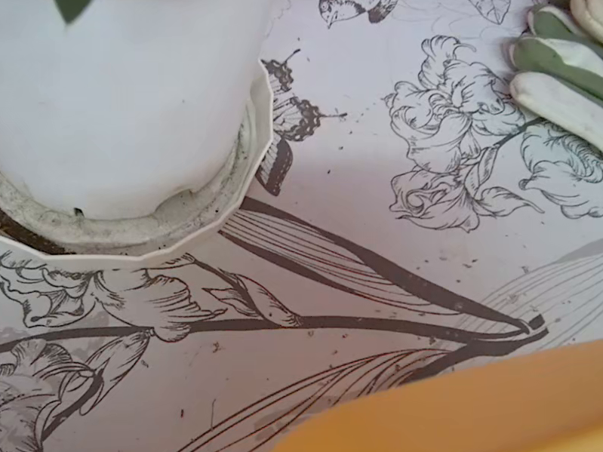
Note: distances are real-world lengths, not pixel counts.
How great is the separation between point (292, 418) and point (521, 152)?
0.647 feet

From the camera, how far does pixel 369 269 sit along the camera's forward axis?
9.97 inches

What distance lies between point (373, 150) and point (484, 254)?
77mm

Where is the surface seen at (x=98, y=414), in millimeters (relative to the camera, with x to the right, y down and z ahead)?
(-84, 72, 192)

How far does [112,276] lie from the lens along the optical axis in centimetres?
22.1

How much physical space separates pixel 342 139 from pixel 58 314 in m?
0.17

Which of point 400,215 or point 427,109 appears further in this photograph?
point 427,109

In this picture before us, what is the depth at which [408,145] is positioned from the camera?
0.30m

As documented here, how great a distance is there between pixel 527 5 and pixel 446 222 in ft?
0.59

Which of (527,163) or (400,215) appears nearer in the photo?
(400,215)

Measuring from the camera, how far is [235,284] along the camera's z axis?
0.767 ft

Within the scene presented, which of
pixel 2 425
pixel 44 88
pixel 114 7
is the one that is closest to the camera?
pixel 114 7

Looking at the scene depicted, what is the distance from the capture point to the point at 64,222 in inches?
8.77

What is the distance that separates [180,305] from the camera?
0.22 m

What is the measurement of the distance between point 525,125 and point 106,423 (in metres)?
0.28

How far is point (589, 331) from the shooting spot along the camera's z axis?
0.26 meters

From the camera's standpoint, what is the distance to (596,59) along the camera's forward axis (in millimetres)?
330

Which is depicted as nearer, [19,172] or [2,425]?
[2,425]

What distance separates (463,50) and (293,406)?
23.6 cm

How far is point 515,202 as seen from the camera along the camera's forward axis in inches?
11.53

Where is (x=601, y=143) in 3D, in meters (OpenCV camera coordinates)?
(0.164, -0.040, 0.314)

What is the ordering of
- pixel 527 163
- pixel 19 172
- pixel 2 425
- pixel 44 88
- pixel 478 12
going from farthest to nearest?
pixel 478 12, pixel 527 163, pixel 19 172, pixel 2 425, pixel 44 88

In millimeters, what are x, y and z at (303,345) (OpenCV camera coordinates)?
(0, 51, 227)
